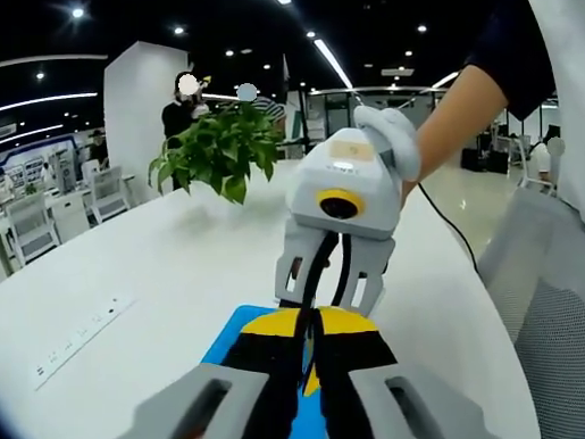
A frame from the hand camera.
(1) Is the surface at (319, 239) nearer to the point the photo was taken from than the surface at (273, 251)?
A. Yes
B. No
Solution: A
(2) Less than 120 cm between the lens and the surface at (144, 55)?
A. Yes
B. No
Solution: B
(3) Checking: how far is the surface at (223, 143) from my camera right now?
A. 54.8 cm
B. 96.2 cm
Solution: A
